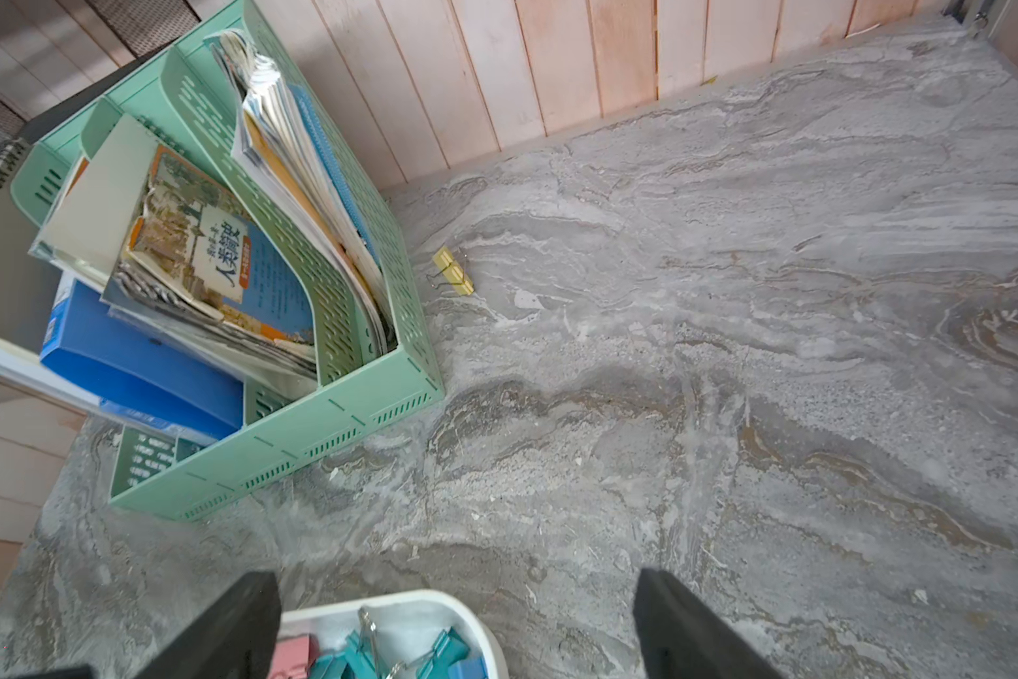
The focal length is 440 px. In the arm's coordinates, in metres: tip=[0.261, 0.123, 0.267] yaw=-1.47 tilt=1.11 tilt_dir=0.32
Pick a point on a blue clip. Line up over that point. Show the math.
Blue clip: pixel (330, 677)
Where the gripper would land: (616, 642)
Gap right in the picture ≈ -0.207 m
Gap up in the picture ≈ -0.019 m
Picture right, in the arm's axes = (cos(yaw), sin(yaw)) = (cos(-1.47), sin(-1.47)) = (0.101, -0.995)
Picture up, in the arm's axes = (-sin(yaw), cos(yaw)) = (0.995, 0.101)
Move = gap right · picture right + gap up · picture up = -0.207 · (0.101, -0.995) + (-0.019) · (0.995, 0.101) = (-0.040, 0.204) m
New position = tip + move = (0.261, 0.123) + (-0.040, 0.204) = (0.221, 0.327) m
Distance to move = √((-0.040)² + 0.204²) = 0.208 m
Already lined up (within 0.02 m)? 0.208 ≥ 0.02, so no
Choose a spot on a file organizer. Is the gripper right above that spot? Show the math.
File organizer: pixel (173, 91)
Where the gripper would land: (616, 642)
Gap right in the picture ≈ -0.241 m
Gap up in the picture ≈ 0.339 m
Picture right, in the arm's axes = (cos(yaw), sin(yaw)) = (cos(-1.47), sin(-1.47)) = (0.101, -0.995)
Picture up, in the arm's axes = (-sin(yaw), cos(yaw)) = (0.995, 0.101)
Move = gap right · picture right + gap up · picture up = -0.241 · (0.101, -0.995) + 0.339 · (0.995, 0.101) = (0.313, 0.274) m
New position = tip + move = (0.261, 0.123) + (0.313, 0.274) = (0.574, 0.397) m
Distance to move = √(0.313² + 0.274²) = 0.416 m
Lined up (within 0.02 m)? 0.416 ≥ 0.02, so no
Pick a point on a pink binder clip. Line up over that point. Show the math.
Pink binder clip: pixel (295, 655)
Where the gripper would land: (616, 642)
Gap right in the picture ≈ -0.239 m
Gap up in the picture ≈ -0.006 m
Picture right, in the arm's axes = (cos(yaw), sin(yaw)) = (cos(-1.47), sin(-1.47)) = (0.101, -0.995)
Picture up, in the arm's axes = (-sin(yaw), cos(yaw)) = (0.995, 0.101)
Move = gap right · picture right + gap up · picture up = -0.239 · (0.101, -0.995) + (-0.006) · (0.995, 0.101) = (-0.030, 0.237) m
New position = tip + move = (0.261, 0.123) + (-0.030, 0.237) = (0.231, 0.360) m
Distance to move = √((-0.030)² + 0.237²) = 0.239 m
Already lined up (within 0.02 m)? 0.239 ≥ 0.02, so no
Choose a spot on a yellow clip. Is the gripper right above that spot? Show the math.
Yellow clip: pixel (443, 257)
Where the gripper would land: (616, 642)
Gap right in the picture ≈ -0.106 m
Gap up in the picture ≈ 0.313 m
Picture right, in the arm's axes = (cos(yaw), sin(yaw)) = (cos(-1.47), sin(-1.47)) = (0.101, -0.995)
Picture up, in the arm's axes = (-sin(yaw), cos(yaw)) = (0.995, 0.101)
Move = gap right · picture right + gap up · picture up = -0.106 · (0.101, -0.995) + 0.313 · (0.995, 0.101) = (0.301, 0.137) m
New position = tip + move = (0.261, 0.123) + (0.301, 0.137) = (0.562, 0.260) m
Distance to move = √(0.301² + 0.137²) = 0.331 m
Lined up (within 0.02 m)? 0.331 ≥ 0.02, so no
